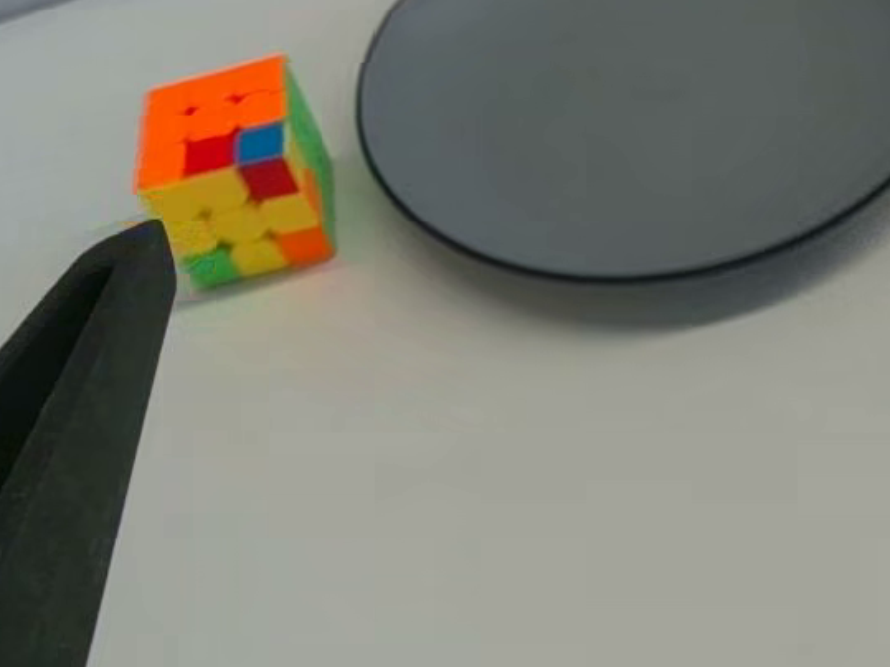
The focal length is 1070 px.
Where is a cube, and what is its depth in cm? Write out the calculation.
Pixel: (235, 174)
Endpoints: (204, 74), (260, 275)
Span in pixels = √((260 − 204)² + (275 − 74)²) = 209 px
True span ≈ 7.7 cm
Distance = focal length × true span / span in pixels = 1070 × 7.7 / 209 = 39.4 cm
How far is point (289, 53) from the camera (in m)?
0.489
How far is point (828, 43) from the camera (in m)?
0.405
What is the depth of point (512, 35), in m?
0.445
